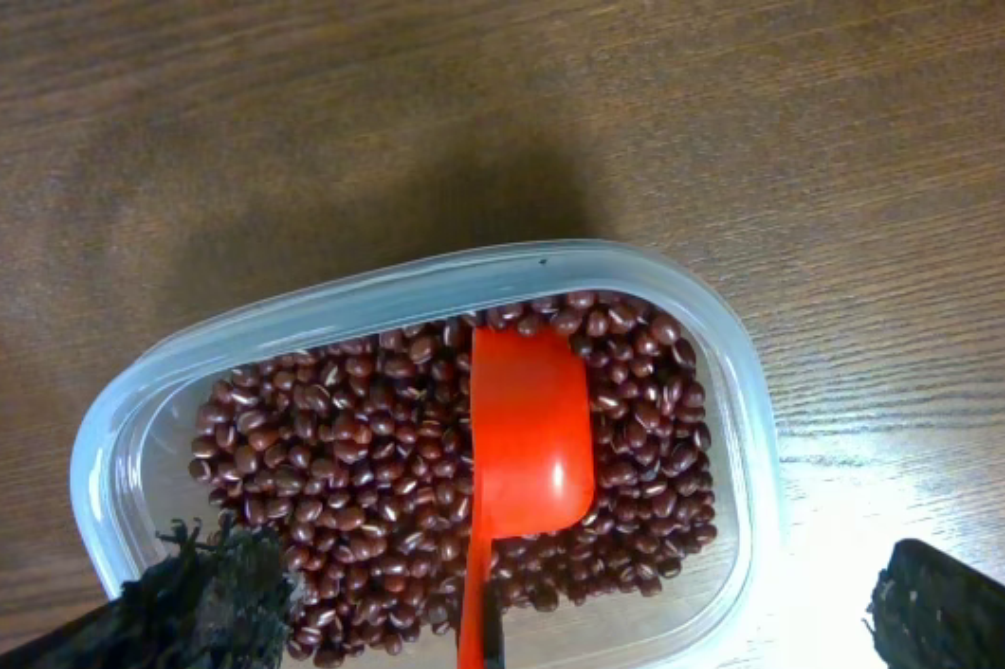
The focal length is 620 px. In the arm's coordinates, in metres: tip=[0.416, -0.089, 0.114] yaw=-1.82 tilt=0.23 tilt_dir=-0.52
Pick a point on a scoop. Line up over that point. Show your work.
Scoop: pixel (531, 442)
Where the gripper would land: (578, 437)
Error right in the picture: about -0.011 m
Error up in the picture: about 0.000 m
Picture right, in the arm's axes = (cos(yaw), sin(yaw)) = (cos(-1.82), sin(-1.82)) = (-0.247, -0.969)
Picture up, in the arm's axes = (-sin(yaw), cos(yaw)) = (0.969, -0.247)
Move = error right * picture right + error up * picture up = -0.011 * (-0.247, -0.969) + 0.000 * (0.969, -0.247) = (0.003, 0.011) m
Goal = tip + move = (0.416, -0.089) + (0.003, 0.011) = (0.419, -0.078) m
Length of the move = sqrt(0.003^2 + 0.011^2) = 0.011 m
Lined up before the move (within 0.02 m)? 0.011 < 0.02, so yes
